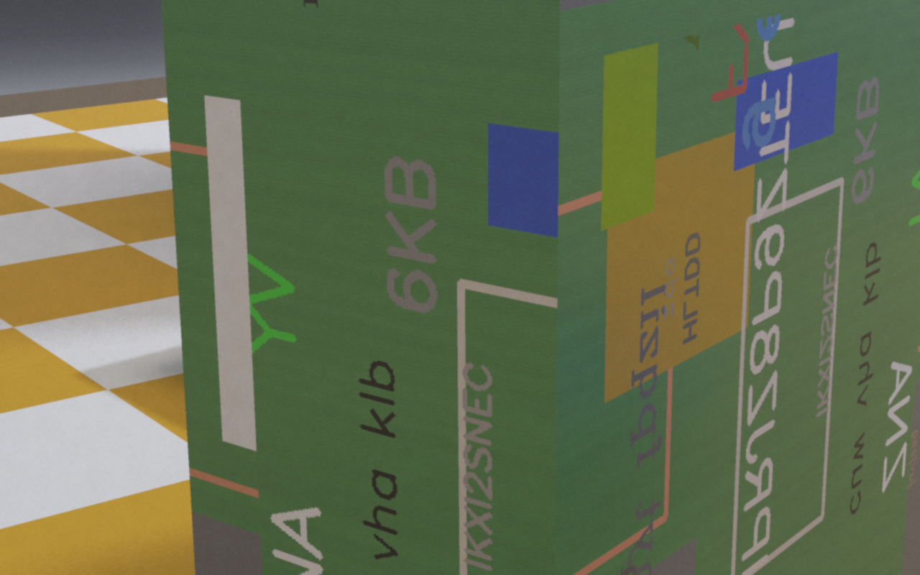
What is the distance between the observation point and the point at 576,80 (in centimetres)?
17.5

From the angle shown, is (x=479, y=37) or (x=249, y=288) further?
(x=249, y=288)

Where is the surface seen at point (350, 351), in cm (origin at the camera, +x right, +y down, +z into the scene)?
(-1.3, 0.8, 20.0)

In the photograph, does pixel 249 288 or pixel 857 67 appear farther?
pixel 857 67

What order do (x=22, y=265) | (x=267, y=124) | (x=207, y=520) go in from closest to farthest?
(x=267, y=124) < (x=207, y=520) < (x=22, y=265)

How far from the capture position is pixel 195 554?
0.743ft

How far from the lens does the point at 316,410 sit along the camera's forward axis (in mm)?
205

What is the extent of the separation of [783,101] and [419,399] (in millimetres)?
63

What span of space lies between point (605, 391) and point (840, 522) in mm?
80

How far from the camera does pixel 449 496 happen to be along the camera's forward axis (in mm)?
195

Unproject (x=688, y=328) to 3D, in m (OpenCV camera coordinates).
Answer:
(0.028, 0.005, 0.204)

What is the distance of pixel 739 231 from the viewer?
0.211 meters

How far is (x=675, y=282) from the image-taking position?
0.200 metres

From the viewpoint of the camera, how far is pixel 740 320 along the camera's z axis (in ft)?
0.707

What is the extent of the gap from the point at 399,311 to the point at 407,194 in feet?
0.047

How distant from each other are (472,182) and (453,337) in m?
0.019

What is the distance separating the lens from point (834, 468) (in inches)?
9.81

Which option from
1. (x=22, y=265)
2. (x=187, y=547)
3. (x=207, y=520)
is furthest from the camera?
(x=22, y=265)

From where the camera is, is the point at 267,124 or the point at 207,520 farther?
the point at 207,520

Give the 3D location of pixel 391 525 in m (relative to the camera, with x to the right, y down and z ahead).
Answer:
(-0.008, 0.029, 0.202)

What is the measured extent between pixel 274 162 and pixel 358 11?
23 millimetres

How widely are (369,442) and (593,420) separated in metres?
0.029

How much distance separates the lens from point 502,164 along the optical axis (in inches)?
7.05
